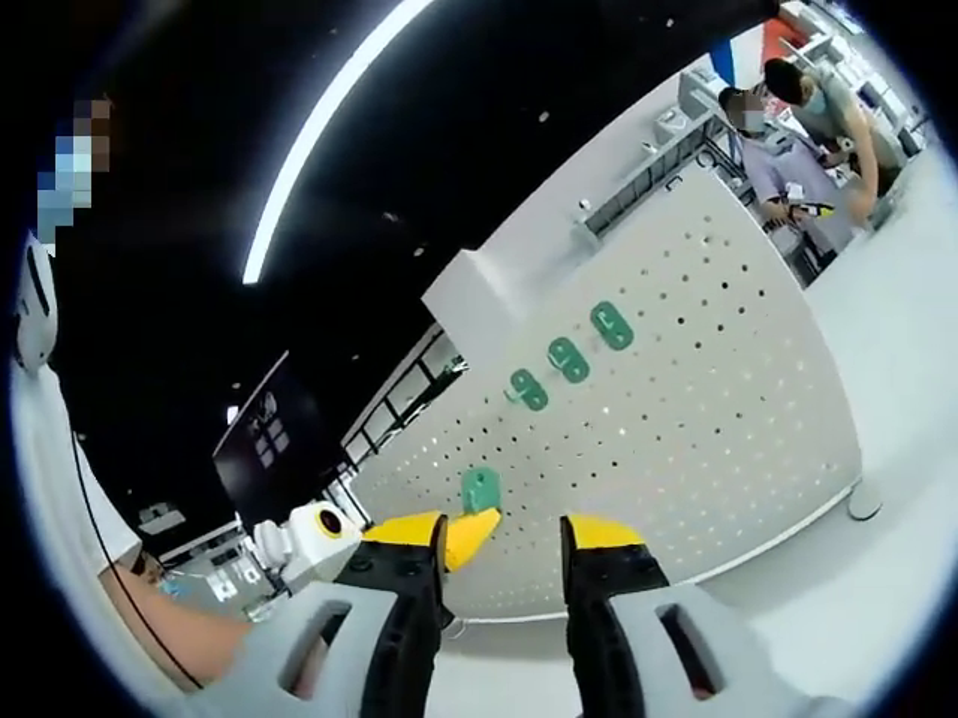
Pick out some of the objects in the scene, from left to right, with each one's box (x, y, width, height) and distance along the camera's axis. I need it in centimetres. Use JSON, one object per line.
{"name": "black monitor", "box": [213, 352, 131, 179], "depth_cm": 69.7}
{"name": "white pegboard", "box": [355, 172, 506, 447], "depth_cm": 24.4}
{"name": "green plastic hook", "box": [461, 467, 40, 48], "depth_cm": 19.2}
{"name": "green plastic hook", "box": [504, 368, 44, 43], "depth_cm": 31.5}
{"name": "green plastic hook", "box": [548, 337, 42, 47], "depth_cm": 29.0}
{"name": "green plastic hook", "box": [590, 301, 45, 51], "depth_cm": 26.5}

